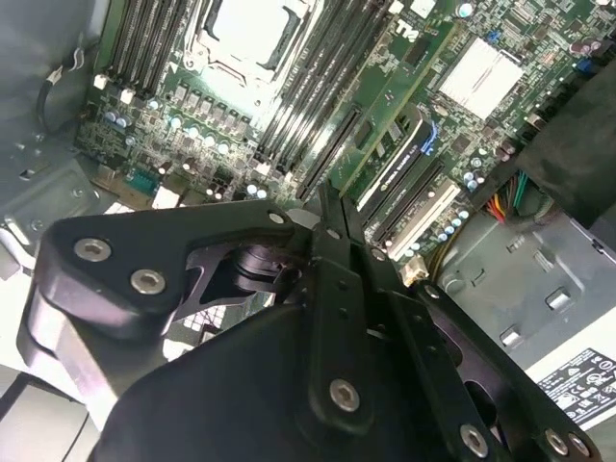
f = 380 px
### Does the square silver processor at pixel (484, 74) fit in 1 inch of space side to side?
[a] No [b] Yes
[a]

